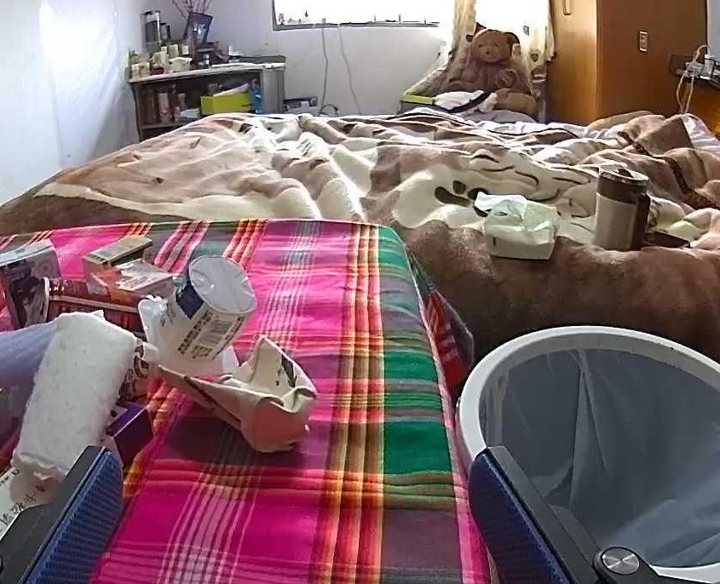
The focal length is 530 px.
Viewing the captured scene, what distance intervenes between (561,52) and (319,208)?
205.5 cm

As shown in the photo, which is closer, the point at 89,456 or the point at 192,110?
the point at 89,456

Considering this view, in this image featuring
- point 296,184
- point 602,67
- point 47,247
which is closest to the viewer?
point 47,247

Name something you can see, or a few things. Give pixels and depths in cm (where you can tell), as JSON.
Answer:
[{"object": "brown blanket", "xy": [388, 180]}, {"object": "flask", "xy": [622, 206], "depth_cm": 72.8}, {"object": "white bin", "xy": [635, 444], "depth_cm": 38.3}, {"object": "teddy bear", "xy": [490, 61], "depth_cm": 245.0}, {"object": "crumpled wrapper", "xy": [256, 393]}, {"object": "tissue pack", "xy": [520, 227], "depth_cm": 69.9}]

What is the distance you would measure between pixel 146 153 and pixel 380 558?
3.630ft

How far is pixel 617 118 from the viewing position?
1.867m

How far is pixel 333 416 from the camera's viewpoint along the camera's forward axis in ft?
0.993

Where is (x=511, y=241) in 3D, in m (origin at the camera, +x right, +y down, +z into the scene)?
(0.209, -0.070, 0.700)

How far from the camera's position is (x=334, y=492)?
0.244 m

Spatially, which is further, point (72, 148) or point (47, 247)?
point (72, 148)

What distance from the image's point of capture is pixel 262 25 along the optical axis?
101.80 inches

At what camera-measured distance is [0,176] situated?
58.40 inches

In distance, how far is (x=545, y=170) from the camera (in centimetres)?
93.6

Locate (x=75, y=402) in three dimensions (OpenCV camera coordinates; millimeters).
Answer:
(-137, 53, 224)

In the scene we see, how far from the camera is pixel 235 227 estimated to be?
0.584 meters

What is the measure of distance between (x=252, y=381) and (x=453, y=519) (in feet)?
0.501

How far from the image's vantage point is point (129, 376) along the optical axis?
0.923 feet

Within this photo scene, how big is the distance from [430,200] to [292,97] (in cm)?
212.3
